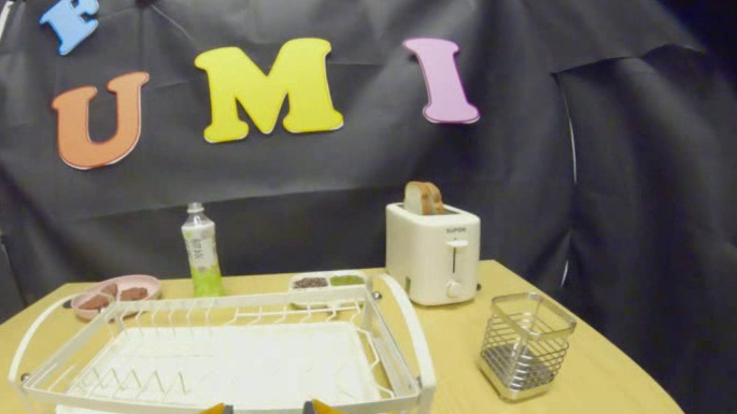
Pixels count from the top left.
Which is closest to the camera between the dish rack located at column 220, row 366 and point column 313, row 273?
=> The dish rack located at column 220, row 366.
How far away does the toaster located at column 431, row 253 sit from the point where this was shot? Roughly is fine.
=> Approximately 56 cm.
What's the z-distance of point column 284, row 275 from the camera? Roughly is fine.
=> It's about 78 cm away.
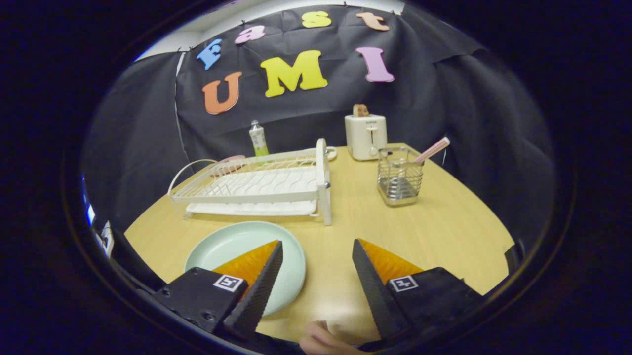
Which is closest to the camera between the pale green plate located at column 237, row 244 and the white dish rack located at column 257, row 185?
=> The pale green plate.
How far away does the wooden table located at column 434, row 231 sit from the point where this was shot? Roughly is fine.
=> Approximately 20 cm.
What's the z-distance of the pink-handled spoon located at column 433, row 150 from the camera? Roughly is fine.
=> It's about 20 cm away.
